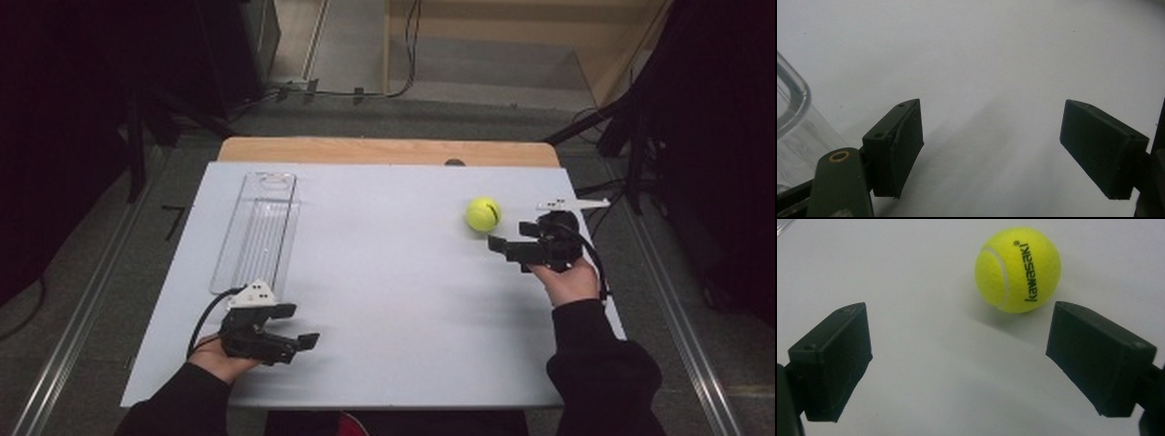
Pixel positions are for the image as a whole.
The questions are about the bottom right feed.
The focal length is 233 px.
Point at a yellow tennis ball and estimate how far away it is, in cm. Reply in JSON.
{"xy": [1016, 270], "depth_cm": 15.8}
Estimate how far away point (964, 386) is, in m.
0.186
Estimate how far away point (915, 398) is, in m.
0.190
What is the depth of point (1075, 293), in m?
0.204
